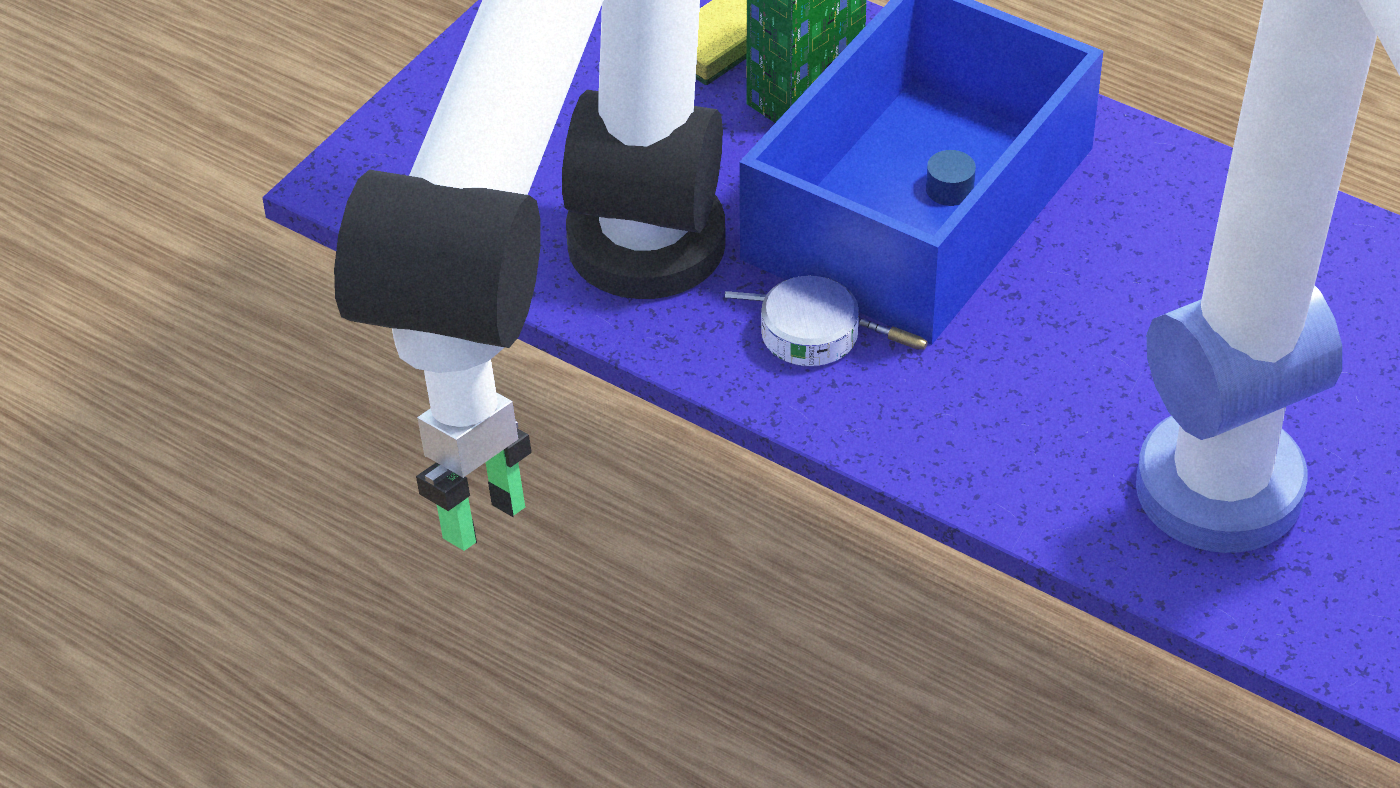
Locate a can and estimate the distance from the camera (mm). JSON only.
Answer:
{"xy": [809, 321], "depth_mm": 2523}

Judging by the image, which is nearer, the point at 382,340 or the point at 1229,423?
the point at 1229,423

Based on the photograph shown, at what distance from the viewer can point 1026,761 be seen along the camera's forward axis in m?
3.095

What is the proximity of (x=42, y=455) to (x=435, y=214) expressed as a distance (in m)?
1.529

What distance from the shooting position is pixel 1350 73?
2026mm

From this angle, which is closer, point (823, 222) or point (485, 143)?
point (485, 143)

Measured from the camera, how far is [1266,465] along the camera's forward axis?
2362 mm

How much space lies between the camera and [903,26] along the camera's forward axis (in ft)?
8.889

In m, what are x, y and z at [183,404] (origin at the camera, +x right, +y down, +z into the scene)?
(-0.616, 0.013, 3.464)

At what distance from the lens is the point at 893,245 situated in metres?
2.493

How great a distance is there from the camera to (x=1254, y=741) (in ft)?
10.199

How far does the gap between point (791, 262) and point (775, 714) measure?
72.4cm

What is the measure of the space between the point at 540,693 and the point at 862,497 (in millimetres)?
811

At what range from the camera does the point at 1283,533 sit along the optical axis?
239.0 centimetres

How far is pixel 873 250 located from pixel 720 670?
80.6 cm

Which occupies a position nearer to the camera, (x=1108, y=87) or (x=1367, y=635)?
(x=1367, y=635)

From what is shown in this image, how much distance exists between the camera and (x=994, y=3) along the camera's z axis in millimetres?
3943

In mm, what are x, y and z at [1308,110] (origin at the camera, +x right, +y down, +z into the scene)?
(429, -200, 2046)
